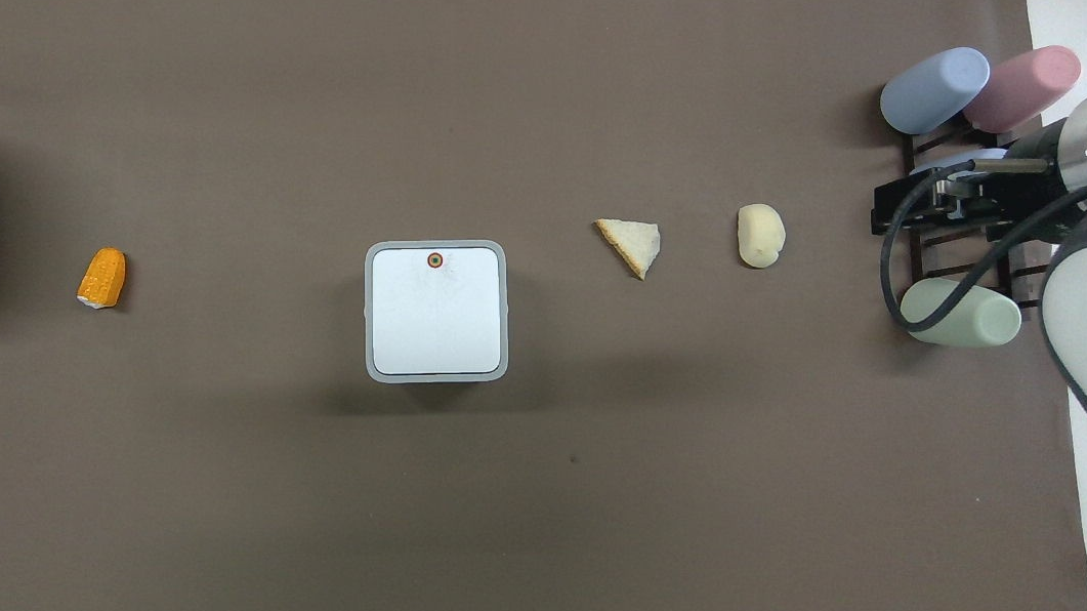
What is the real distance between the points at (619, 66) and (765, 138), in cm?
20.4
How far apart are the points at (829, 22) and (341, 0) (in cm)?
61.8
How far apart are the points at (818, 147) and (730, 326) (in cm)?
25.4
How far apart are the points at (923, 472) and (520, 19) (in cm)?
73.4
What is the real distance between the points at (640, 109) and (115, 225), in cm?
66.9
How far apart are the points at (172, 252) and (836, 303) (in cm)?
81.0
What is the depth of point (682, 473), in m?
0.836
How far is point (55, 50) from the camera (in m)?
0.888
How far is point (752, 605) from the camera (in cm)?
81.3
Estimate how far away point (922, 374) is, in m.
0.844
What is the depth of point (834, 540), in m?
0.819
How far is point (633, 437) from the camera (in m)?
0.840
